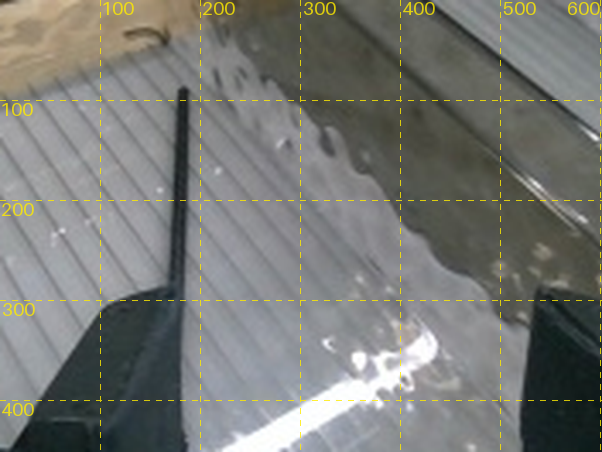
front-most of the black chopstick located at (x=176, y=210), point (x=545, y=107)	Point (x=545, y=107)
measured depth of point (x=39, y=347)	21.3 centimetres
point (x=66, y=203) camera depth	24.8 centimetres
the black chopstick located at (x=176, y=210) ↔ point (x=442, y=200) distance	9.2 centimetres
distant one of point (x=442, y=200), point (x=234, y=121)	Point (x=234, y=121)
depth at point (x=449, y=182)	19.9 centimetres
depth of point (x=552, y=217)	17.3 centimetres
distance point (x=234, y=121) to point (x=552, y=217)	14.2 centimetres
